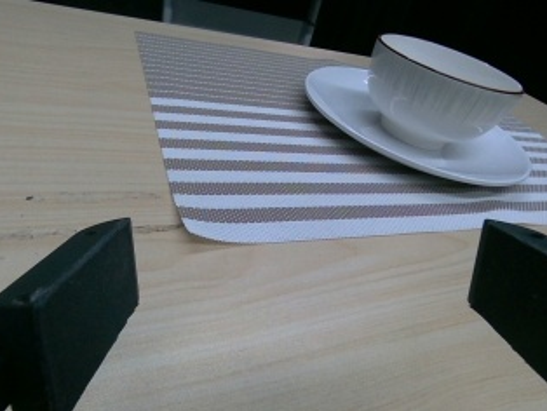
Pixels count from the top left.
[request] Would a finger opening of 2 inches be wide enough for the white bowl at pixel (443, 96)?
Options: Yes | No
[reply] No
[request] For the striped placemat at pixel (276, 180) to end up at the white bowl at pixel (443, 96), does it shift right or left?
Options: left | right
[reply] right
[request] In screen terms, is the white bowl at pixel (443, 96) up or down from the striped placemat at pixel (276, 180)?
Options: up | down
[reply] up
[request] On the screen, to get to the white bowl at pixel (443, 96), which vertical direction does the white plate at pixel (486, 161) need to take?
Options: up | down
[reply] up
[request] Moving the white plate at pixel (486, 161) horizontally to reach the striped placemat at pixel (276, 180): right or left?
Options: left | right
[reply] left
